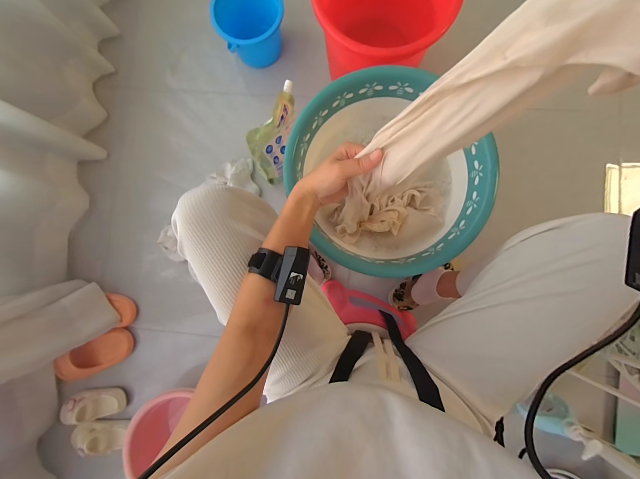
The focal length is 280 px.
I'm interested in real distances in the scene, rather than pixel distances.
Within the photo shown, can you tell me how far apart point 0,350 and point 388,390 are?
82.2 cm

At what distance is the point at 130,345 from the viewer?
84.4 cm

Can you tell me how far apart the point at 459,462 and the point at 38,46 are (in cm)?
121.6

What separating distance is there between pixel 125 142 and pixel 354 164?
93.0cm

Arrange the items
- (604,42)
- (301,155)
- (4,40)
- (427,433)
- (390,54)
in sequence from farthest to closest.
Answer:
(4,40) → (390,54) → (301,155) → (427,433) → (604,42)

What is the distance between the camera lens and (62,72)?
79.4cm

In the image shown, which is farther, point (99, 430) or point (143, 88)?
point (143, 88)

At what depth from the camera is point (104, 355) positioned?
0.807 m

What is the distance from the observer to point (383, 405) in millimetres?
283

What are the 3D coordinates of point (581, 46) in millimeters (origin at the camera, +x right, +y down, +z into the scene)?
(181, -134, 191)

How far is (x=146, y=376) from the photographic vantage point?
0.868 meters

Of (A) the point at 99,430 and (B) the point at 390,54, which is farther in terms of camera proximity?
(A) the point at 99,430

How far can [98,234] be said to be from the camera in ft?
2.870

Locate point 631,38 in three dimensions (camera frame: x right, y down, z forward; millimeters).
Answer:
(197, -127, 174)

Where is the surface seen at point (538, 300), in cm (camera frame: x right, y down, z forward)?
(31.2, 8.8, 39.3)

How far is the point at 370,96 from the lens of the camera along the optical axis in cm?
53.5

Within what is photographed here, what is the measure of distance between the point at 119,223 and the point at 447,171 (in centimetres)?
100.6

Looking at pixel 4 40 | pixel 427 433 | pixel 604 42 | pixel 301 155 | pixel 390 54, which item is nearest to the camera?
pixel 604 42

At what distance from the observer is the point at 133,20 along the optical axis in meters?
0.933

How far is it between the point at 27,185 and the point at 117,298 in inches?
14.29

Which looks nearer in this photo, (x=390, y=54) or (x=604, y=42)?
(x=604, y=42)

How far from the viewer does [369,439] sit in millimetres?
252

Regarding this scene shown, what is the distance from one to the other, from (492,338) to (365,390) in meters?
0.250
